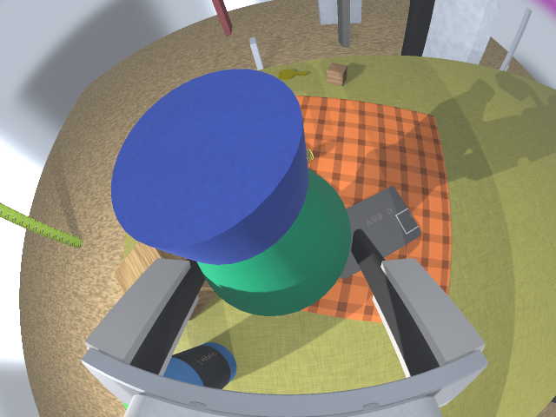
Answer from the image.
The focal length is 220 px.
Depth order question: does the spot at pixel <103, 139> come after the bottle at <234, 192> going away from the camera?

yes

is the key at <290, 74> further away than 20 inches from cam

no

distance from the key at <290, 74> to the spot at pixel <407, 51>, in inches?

approximately 71.3 inches

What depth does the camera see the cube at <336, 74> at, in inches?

approximately 9.2 inches

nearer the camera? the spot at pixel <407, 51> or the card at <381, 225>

the card at <381, 225>

